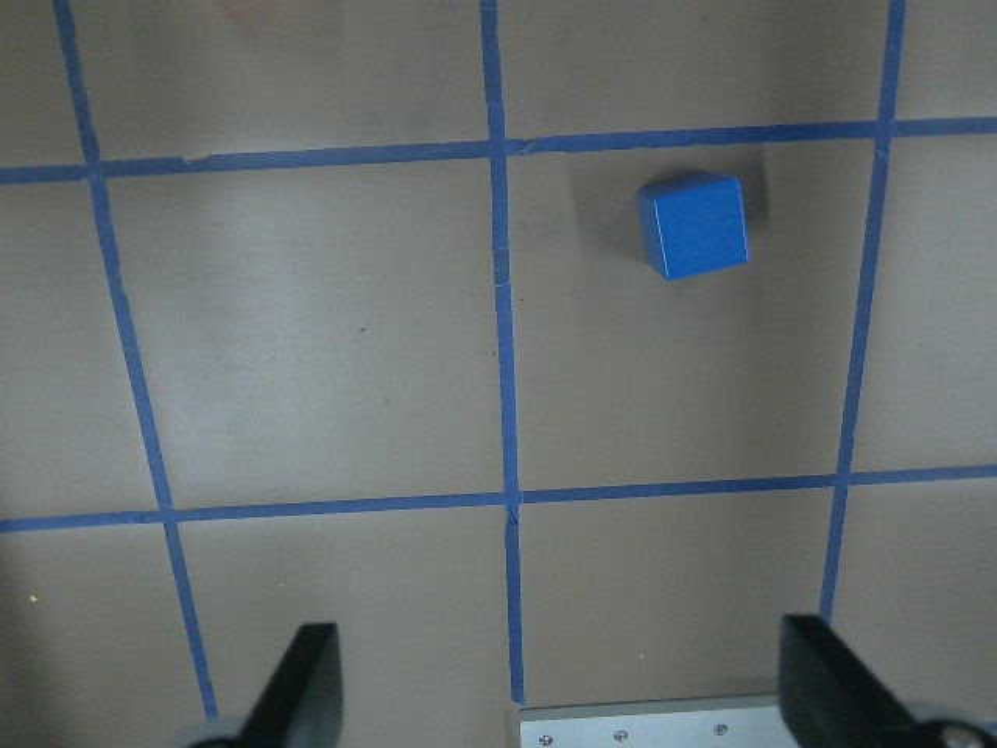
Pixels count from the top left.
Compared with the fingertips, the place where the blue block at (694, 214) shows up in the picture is higher.
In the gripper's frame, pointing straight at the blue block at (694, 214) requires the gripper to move up.
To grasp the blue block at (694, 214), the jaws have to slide right.
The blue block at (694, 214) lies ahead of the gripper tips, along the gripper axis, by 0.262 meters.
